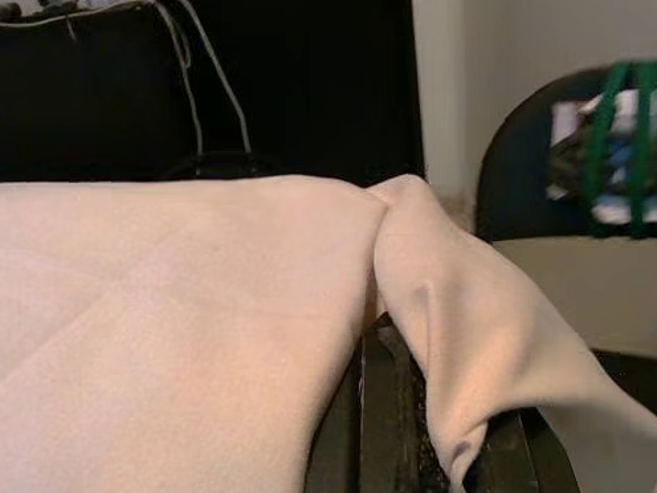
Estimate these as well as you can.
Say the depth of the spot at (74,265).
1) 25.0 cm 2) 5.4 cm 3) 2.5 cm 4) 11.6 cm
4)
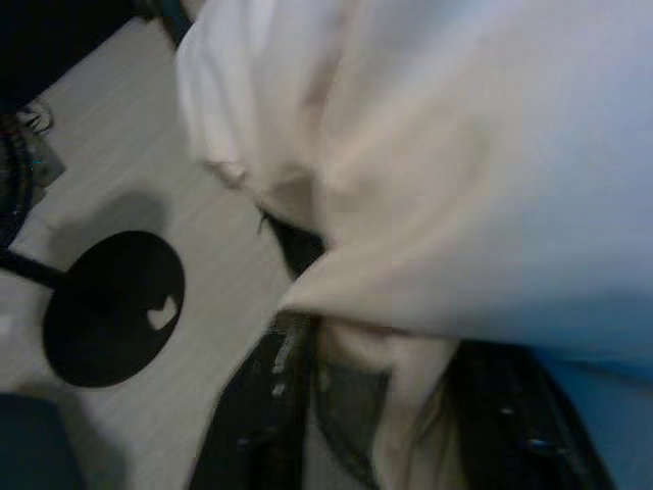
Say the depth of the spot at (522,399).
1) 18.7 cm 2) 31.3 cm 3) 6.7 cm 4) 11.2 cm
3)
